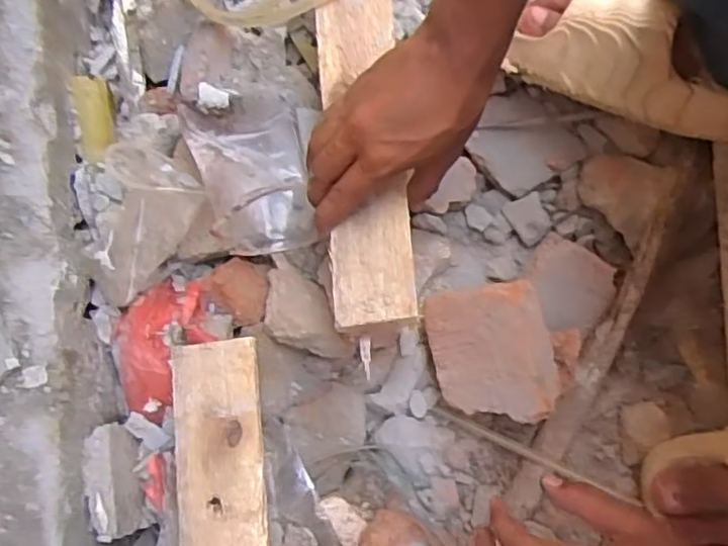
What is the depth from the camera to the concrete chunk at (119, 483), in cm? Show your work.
Edges: (101, 425), (125, 536)
Physical size across the line of sight ≈ 8.5 cm
Size in the image = √((125 − 101)² + (536 − 425)²) = 114 px
Focal length ≈ 670 px
Depth = focal length × physical size ÷ size in the image = 670 × 8.5 ÷ 114 = 50.0 cm
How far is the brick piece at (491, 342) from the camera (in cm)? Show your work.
Edges: (521, 279), (522, 423)
Physical size across the line of sight ≈ 10.7 cm
Size in the image = √((522 − 521)² + (423 − 279)²) = 144 px
Depth = focal length × physical size ÷ size in the image = 670 × 10.7 ÷ 144 = 49.8 cm
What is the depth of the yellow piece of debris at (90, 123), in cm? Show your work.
Edges: (86, 75), (102, 161)
Physical size across the line of sight ≈ 7.3 cm
Size in the image = √((102 − 86)² + (161 − 75)²) = 87 px
Depth = focal length × physical size ÷ size in the image = 670 × 7.3 ÷ 87 = 56.2 cm
